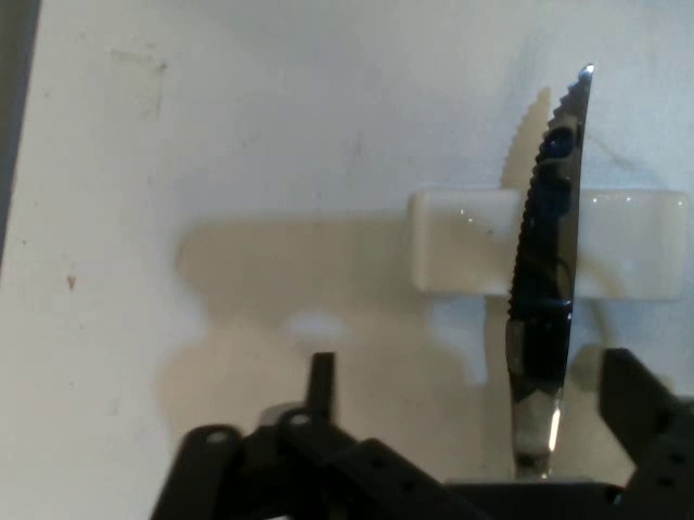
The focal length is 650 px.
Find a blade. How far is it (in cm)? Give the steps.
Location: (538, 327)
Edge pixels: (524, 465), (562, 97)
Size in the image = √((562 − 524)² + (465 − 97)²) = 370 px
Actual size ≈ 11.2 cm
Distance = focal length × actual size / size in the image = 650 × 11.2 / 370 = 19.7 cm
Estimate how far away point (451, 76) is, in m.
0.207
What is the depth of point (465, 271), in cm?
19.9
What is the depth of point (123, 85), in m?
0.222
